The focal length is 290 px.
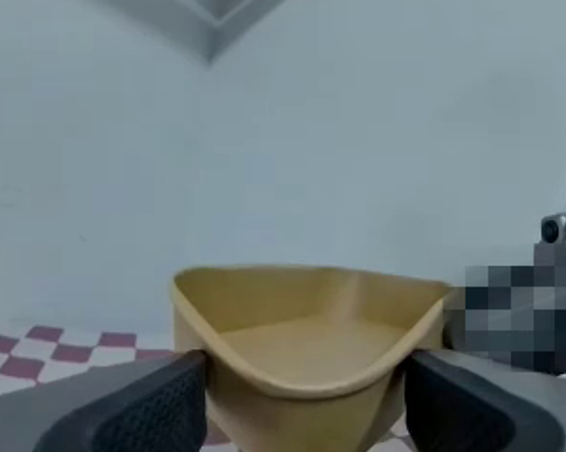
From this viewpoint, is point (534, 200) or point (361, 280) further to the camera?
point (534, 200)

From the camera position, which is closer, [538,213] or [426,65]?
[538,213]

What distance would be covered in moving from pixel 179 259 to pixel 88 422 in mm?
1074

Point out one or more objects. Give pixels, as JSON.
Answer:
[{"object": "container", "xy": [312, 367]}]

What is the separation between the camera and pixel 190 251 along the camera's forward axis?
1065 millimetres

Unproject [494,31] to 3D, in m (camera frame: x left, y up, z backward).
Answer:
(-0.555, 0.518, -0.548)

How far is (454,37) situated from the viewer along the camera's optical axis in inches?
23.67

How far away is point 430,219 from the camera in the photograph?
674 mm

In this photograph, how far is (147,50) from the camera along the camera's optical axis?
76.4 cm

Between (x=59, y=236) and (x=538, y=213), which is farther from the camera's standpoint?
(x=59, y=236)

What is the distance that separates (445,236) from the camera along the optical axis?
25.94 inches

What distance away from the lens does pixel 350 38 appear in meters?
0.74

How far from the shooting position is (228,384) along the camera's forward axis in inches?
3.13

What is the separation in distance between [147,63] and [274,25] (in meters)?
0.44

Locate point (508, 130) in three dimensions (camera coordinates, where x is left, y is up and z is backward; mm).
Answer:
(-554, 236, -565)

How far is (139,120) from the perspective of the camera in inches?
31.78

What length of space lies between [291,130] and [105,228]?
0.62 meters

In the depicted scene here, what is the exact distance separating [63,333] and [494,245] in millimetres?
1055
